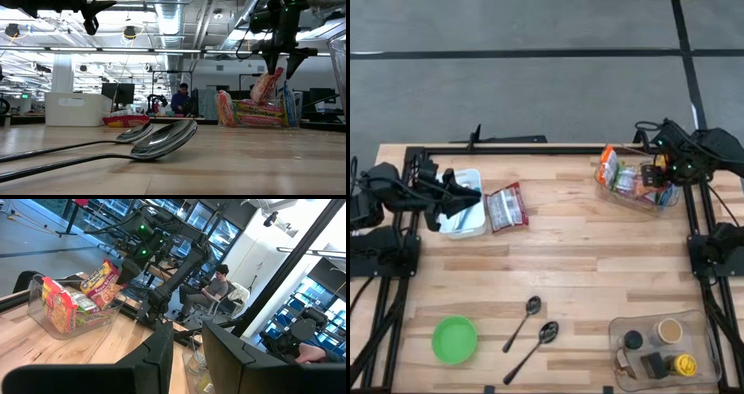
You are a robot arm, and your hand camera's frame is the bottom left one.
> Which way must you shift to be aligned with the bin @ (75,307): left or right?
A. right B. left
B.
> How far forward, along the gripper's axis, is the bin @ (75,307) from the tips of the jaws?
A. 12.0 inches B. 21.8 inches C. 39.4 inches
A.
